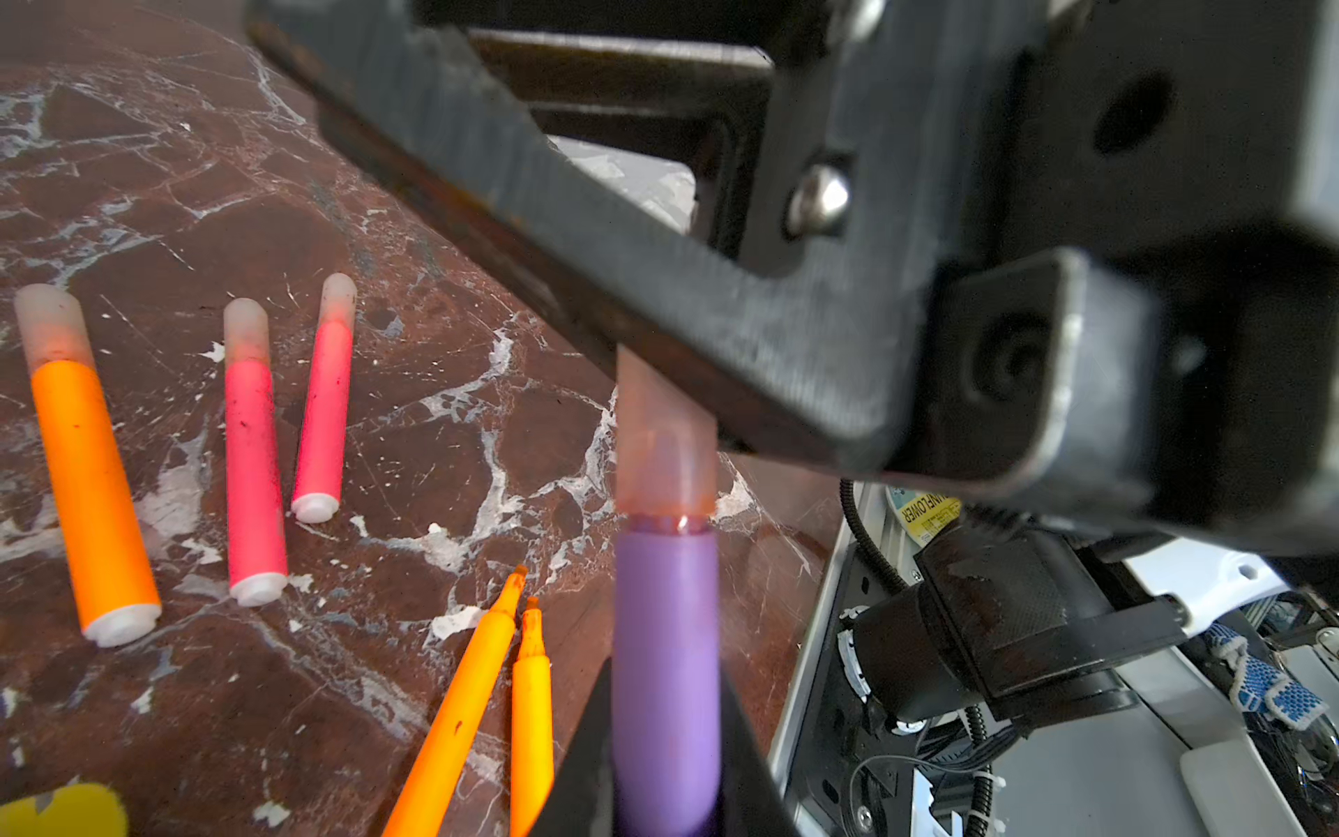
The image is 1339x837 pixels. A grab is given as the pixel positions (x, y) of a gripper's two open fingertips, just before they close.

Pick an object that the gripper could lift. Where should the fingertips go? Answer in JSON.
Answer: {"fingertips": [[185, 403], [372, 419]]}

